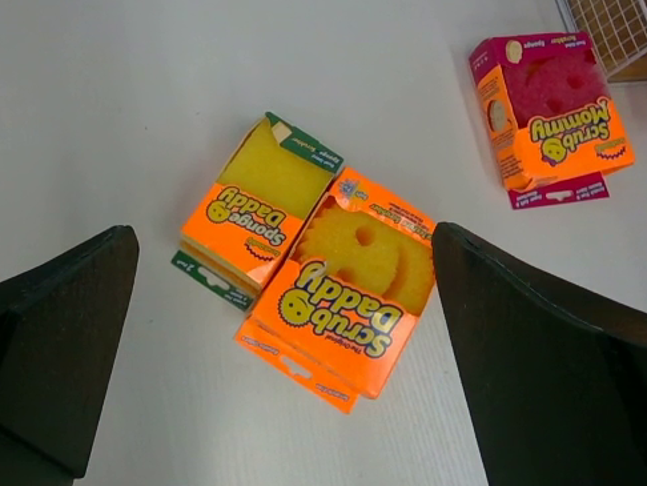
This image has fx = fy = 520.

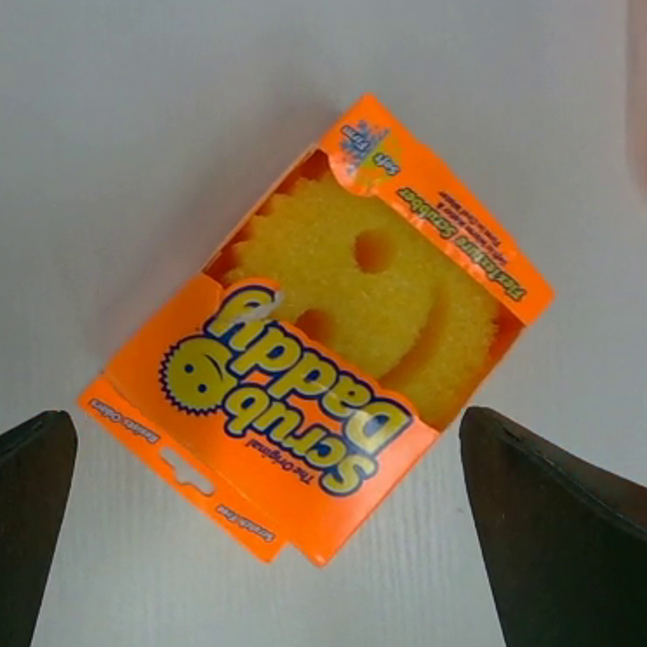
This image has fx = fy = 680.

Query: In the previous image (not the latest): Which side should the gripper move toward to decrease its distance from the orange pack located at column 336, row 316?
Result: Right.
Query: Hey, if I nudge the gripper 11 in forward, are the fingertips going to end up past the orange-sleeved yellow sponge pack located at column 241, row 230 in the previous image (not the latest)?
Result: Yes.
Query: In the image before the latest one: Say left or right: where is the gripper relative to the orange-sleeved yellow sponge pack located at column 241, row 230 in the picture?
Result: Right.
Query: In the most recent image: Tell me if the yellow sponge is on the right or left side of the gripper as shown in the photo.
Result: Right.
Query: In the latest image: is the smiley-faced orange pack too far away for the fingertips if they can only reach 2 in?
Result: Yes.
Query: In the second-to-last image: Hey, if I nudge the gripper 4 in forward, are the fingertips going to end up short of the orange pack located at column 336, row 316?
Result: No.
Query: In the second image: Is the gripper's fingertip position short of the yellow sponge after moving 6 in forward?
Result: No.
